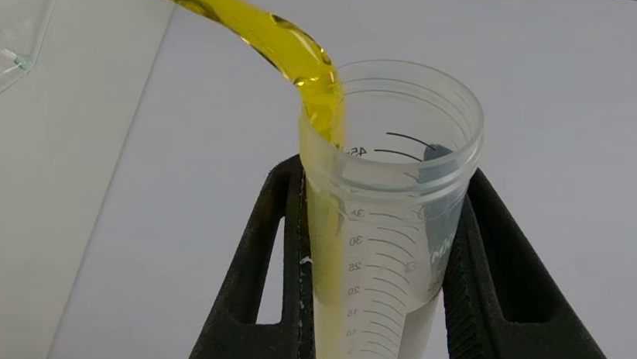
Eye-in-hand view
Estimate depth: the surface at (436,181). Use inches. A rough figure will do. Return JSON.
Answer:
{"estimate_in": 5}
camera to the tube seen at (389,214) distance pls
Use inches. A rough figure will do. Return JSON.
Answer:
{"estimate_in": 5}
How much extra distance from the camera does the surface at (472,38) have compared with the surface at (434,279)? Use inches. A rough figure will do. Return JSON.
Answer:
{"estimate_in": 9}
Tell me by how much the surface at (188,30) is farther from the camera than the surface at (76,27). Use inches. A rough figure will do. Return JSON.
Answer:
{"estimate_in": 4}
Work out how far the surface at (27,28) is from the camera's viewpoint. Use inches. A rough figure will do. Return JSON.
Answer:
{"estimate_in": 10}
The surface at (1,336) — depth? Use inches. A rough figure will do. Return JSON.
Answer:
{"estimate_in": 11}
